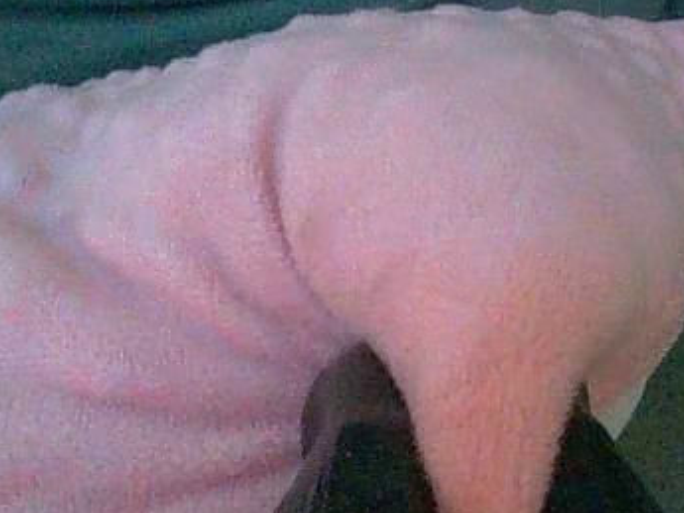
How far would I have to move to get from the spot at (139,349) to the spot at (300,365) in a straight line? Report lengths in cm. 2.3 cm
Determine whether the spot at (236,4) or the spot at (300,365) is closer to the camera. The spot at (300,365)
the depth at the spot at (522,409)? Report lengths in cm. 6.8 cm
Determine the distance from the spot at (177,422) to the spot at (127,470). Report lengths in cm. 0.9 cm
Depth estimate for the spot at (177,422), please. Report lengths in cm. 10.6 cm
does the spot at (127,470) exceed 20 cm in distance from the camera No
